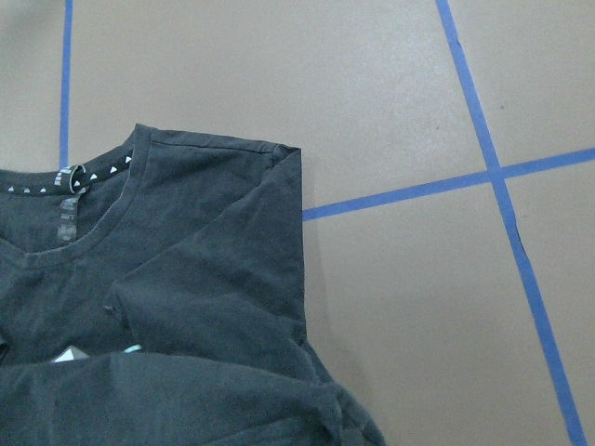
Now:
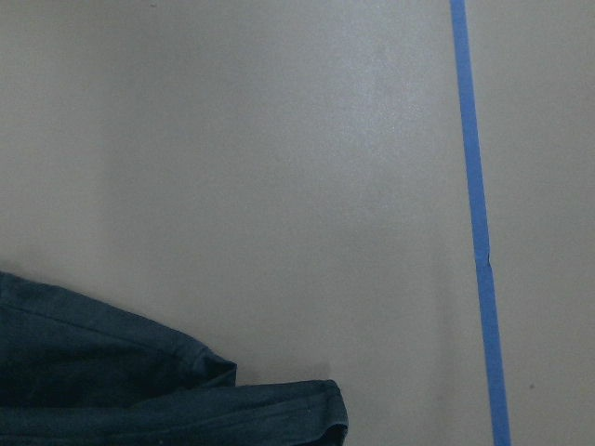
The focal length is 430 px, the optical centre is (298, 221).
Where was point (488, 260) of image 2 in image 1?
[457, 39]
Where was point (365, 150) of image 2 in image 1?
out of view
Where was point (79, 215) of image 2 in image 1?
[190, 74]
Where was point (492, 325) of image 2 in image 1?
[466, 75]
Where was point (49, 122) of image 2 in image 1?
[165, 30]
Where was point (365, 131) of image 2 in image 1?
out of view
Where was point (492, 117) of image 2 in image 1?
out of view
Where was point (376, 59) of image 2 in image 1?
out of view
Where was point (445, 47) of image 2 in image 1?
out of view
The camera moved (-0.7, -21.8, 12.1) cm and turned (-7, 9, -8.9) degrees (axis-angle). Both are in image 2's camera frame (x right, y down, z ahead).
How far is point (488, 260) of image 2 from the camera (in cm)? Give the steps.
Same point in image 1: (457, 39)
Lens distortion: small
With the camera's turn undone = (457, 39) rotated by (7, -9, 8.9) degrees = (421, 7)
Shift in y = 7 - 260 = -253 px
Pixels from centre = 7 - 221 = -214 px
Depth = (focal length × move down - pixels from centre × move ahead) / shift = (430 × (-21.8) - (-214) × 12.1) / (-253) = (-9374 - (-2589.4)) / (-253) = -6784.6 / (-253) = 26.8 cm
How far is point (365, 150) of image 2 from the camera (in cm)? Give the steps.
Same point in image 1: out of view, so can't triangulate
Estimated depth ≈ 28.2 cm
